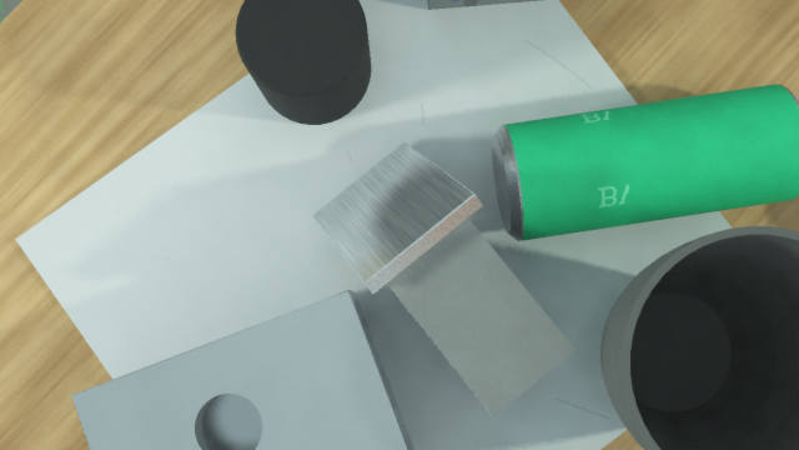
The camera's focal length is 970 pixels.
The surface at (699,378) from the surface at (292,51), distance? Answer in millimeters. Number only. 240
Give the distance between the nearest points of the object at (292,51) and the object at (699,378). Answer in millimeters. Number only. 143
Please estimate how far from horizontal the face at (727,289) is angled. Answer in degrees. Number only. 75
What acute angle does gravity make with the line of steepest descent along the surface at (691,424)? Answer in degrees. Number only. 16
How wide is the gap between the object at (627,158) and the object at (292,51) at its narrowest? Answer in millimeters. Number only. 64
